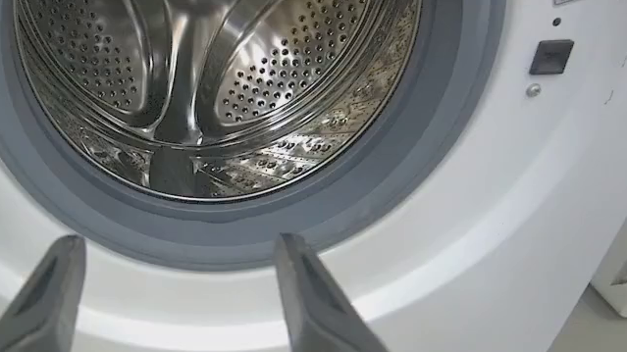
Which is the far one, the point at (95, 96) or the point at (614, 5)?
point at (95, 96)
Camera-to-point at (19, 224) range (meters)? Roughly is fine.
0.33
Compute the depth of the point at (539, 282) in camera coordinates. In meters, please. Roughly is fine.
0.45
